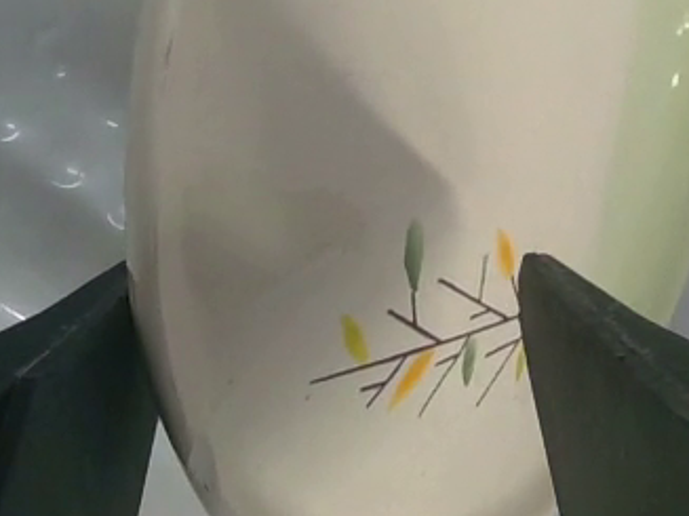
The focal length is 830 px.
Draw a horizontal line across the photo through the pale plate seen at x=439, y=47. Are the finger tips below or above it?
below
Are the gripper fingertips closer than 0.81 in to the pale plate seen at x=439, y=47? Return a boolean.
false
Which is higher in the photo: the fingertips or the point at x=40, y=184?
the point at x=40, y=184
